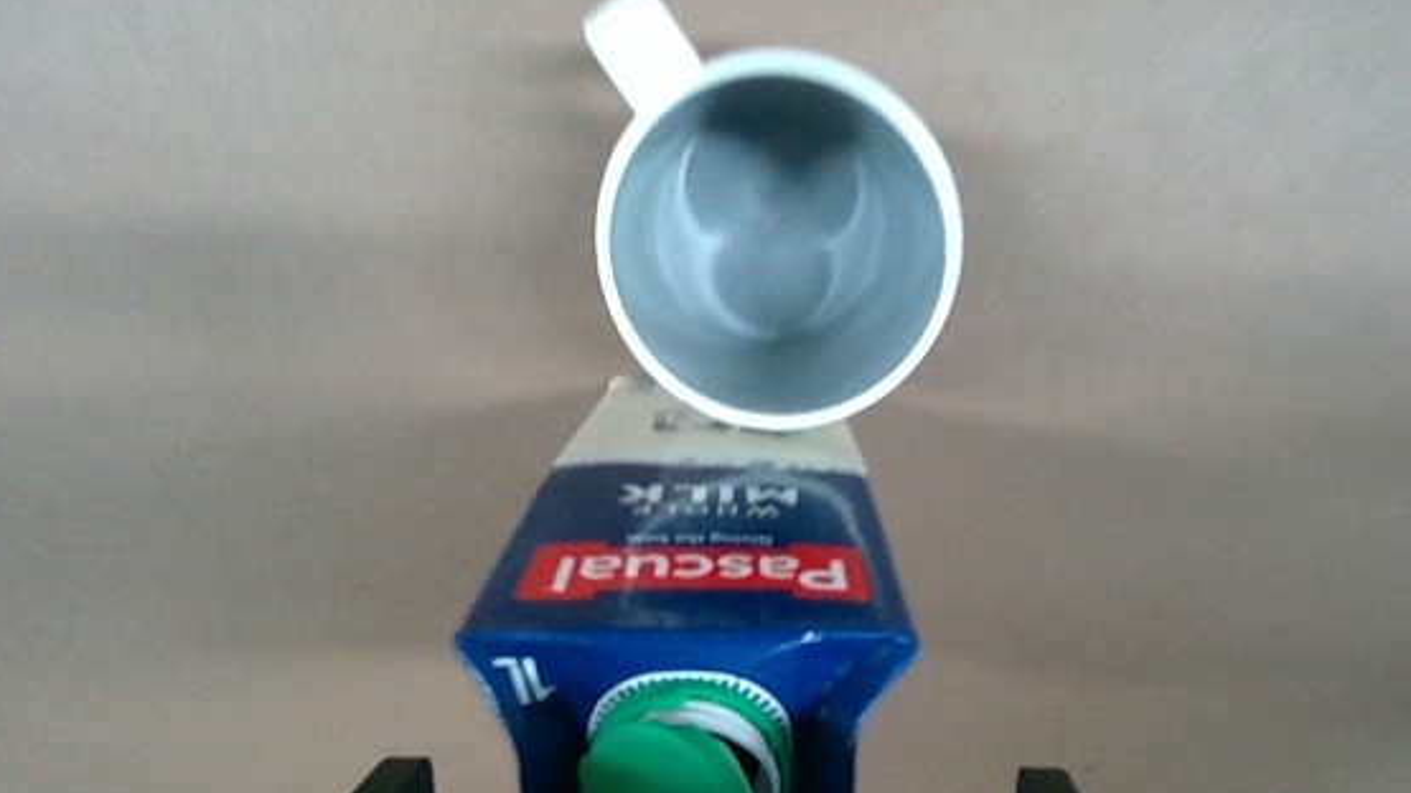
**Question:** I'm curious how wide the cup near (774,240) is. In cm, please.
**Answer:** My estimate is 7.9 cm.

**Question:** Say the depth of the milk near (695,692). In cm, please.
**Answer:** Maybe 14.6 cm.

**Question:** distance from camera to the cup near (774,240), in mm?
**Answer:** I'd say 307 mm.

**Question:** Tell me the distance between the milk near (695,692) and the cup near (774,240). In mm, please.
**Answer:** 190 mm or so.

